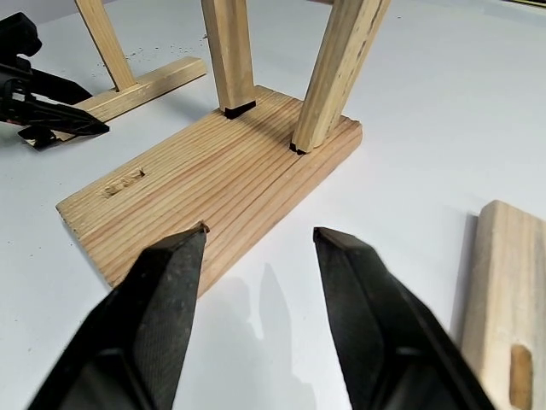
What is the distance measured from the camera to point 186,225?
175 mm

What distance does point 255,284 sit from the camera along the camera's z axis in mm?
175

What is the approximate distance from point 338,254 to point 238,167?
0.144 m

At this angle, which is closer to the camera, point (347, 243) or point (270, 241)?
point (347, 243)

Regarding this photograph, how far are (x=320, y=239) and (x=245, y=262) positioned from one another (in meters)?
0.099

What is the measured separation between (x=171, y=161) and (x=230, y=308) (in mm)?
131

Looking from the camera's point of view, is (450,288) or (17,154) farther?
(17,154)

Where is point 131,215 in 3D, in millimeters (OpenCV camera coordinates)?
(-97, -3, 185)

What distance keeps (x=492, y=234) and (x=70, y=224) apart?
281mm

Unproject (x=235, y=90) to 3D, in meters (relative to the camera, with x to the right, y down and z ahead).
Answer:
(-0.030, -0.118, 0.236)

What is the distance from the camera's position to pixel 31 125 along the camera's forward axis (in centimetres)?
24.7

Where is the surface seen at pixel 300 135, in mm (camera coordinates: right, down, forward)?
(25, -65, 200)

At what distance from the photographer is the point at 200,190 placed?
195mm

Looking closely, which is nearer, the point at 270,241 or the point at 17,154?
the point at 270,241

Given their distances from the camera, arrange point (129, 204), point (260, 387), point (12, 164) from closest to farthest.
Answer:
point (260, 387) → point (129, 204) → point (12, 164)

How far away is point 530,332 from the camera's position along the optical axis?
127 millimetres

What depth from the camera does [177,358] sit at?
0.075m

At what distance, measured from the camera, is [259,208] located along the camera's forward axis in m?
0.183

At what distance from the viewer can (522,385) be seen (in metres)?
0.115

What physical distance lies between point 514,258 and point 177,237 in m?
0.186

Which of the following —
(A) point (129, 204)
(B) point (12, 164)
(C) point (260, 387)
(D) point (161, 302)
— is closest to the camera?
(D) point (161, 302)

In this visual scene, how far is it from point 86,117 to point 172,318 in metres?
0.291

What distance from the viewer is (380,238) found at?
0.188m
